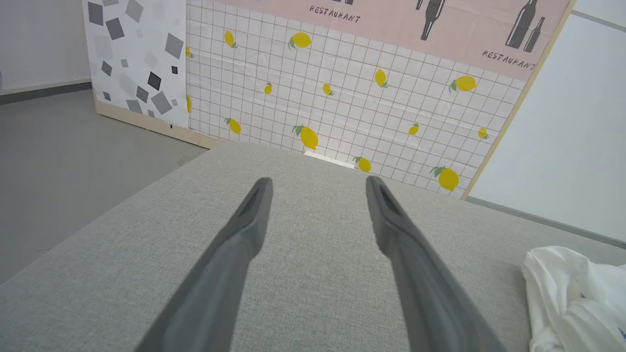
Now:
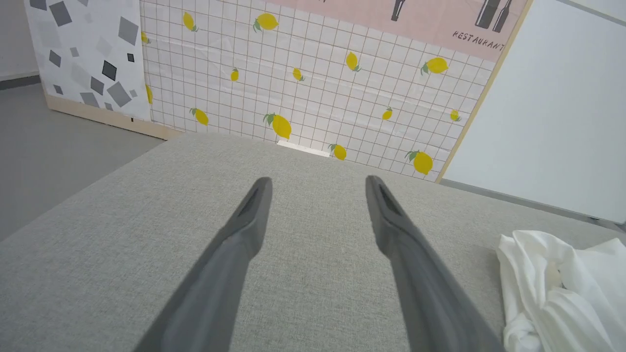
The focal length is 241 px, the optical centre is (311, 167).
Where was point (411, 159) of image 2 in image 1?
[436, 175]
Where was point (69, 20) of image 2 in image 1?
[122, 35]
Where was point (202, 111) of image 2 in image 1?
[236, 121]
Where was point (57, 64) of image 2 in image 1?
[108, 74]
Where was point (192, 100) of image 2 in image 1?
[227, 110]
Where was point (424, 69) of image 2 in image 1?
[453, 87]
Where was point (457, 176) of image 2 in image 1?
[484, 194]
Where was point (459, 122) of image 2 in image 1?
[488, 140]
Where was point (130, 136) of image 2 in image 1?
[168, 141]
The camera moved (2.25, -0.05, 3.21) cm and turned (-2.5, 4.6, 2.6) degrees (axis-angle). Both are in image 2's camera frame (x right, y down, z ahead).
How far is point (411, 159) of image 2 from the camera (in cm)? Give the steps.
Same point in image 1: (436, 175)
Lens distortion: small
With the camera's turn undone = (436, 175) rotated by (2.5, -4.6, -2.6) degrees = (412, 159)
Parallax in x = 412 − 411 = 1 px, too small to triangulate
Estimated depth ≈ 96.0 cm
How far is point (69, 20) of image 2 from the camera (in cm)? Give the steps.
Same point in image 1: (122, 35)
Lens distortion: too large to triangulate
Estimated depth ≈ 86.8 cm
